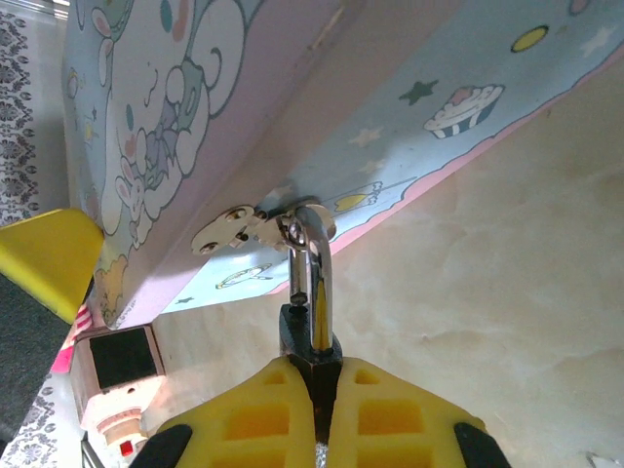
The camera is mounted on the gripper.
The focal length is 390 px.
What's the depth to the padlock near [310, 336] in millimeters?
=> 89
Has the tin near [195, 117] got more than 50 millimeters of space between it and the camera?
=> yes
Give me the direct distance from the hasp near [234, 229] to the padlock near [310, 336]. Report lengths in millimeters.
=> 31
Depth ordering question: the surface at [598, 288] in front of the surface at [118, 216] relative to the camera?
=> yes
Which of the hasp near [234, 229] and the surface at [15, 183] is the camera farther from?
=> surface at [15, 183]
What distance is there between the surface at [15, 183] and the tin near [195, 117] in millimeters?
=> 693
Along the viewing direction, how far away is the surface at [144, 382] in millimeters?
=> 297
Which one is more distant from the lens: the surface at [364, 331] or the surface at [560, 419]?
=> surface at [364, 331]
